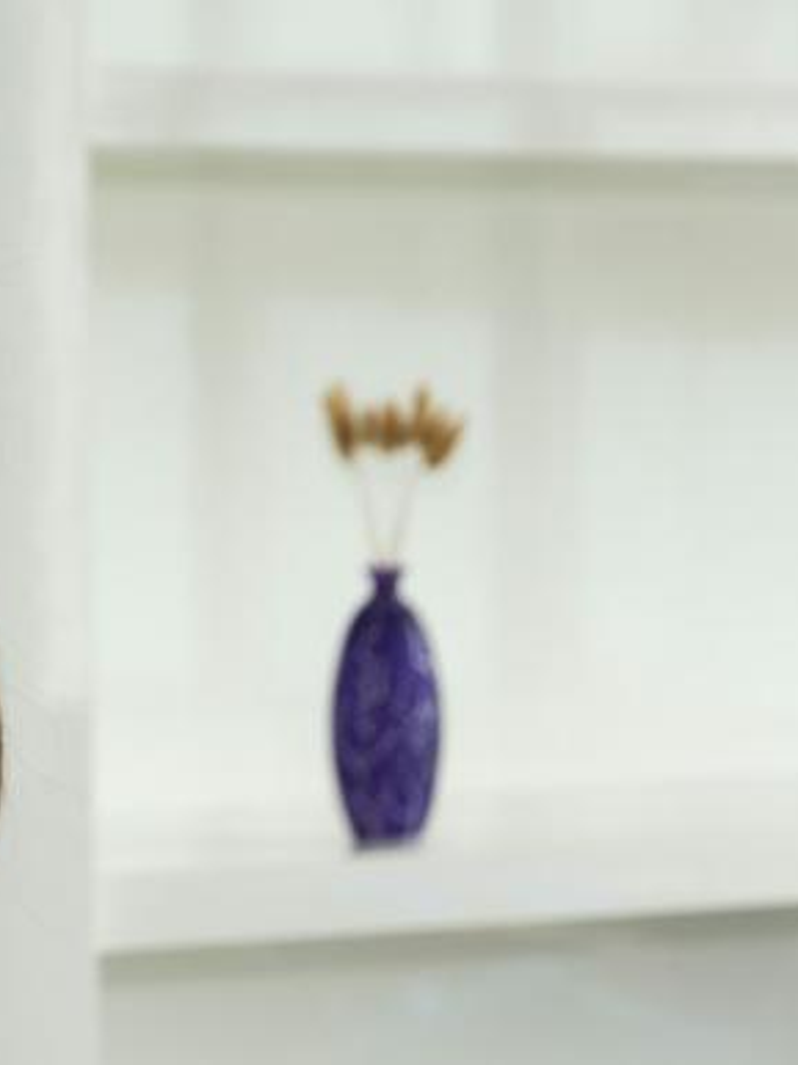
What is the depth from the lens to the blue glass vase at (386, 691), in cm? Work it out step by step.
Edges: (386, 565), (386, 848)
Physical size across the view ≈ 18.3 cm
Size in the image = 848 - 565 = 283 px
Focal length ≈ 5470 px
Distance from the camera = focal length · physical size / size in the image = 5470 · 18.3 / 283 = 353.7 cm
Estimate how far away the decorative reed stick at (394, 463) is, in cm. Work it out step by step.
Edges: (392, 398), (392, 566)
Physical size across the view ≈ 11.2 cm
Size in the image = 566 - 398 = 168 px
Distance from the camera = focal length · physical size / size in the image = 5470 · 11.2 / 168 = 364.7 cm
